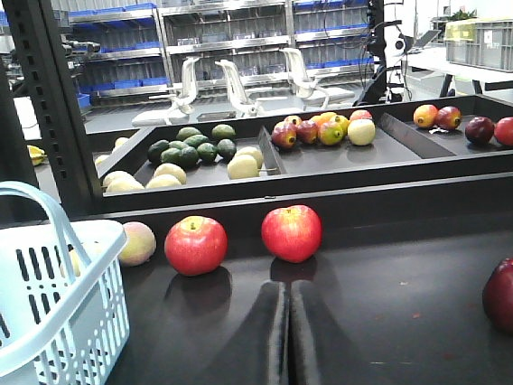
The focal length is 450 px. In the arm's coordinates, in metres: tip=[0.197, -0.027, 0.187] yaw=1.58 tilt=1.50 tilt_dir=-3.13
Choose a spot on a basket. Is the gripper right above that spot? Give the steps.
Basket: at (63, 320)
Where the gripper would land: below the picture
Gap right in the picture ≈ -0.197 m
Gap up in the picture ≈ 0.213 m
Picture right, in the arm's axes = (cos(yaw), sin(yaw)) = (cos(1.58), sin(1.58)) = (-0.009, 1.000)
Picture up, in the arm's axes = (-sin(yaw), cos(yaw)) = (-1.000, -0.009)
Move = gap right * picture right + gap up * picture up = -0.197 * (-0.009, 1.000) + 0.213 * (-1.000, -0.009) = (-0.211, -0.199) m
Target = tip + move = (0.197, -0.027) + (-0.211, -0.199) = (-0.014, -0.226) m
Length of the move = sqrt((-0.211)^2 + (-0.199)^2) = 0.290 m
Lined up (within 0.02 m)? 0.290 >= 0.02, so no
